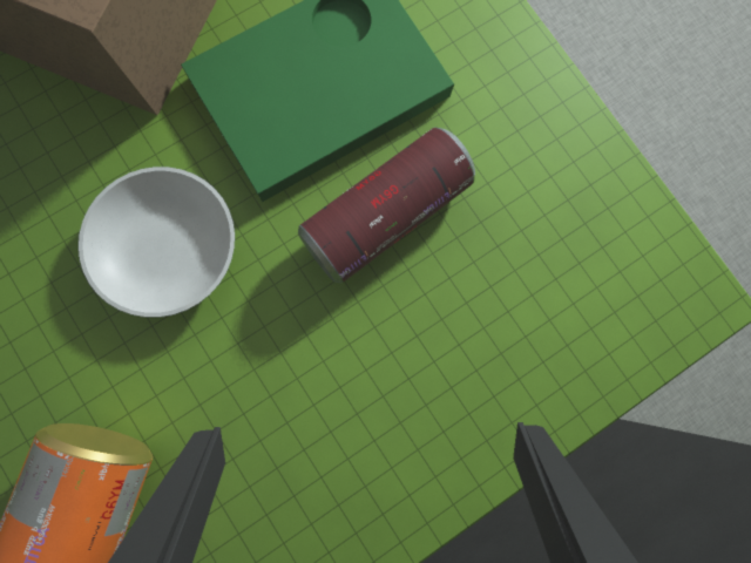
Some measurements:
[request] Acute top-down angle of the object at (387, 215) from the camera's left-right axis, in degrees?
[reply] 38 degrees
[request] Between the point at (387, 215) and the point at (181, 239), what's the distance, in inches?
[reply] 6.5 inches
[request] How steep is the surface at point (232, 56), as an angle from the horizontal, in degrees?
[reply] 0 degrees
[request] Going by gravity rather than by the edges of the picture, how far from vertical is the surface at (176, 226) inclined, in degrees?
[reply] 90 degrees
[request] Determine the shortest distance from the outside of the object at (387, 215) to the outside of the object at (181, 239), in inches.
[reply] 1.9 inches
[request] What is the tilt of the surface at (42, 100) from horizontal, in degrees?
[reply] 0 degrees
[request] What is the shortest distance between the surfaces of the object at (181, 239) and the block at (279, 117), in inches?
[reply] 1.0 inches
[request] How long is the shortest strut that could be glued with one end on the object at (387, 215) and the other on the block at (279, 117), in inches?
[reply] 1.0 inches
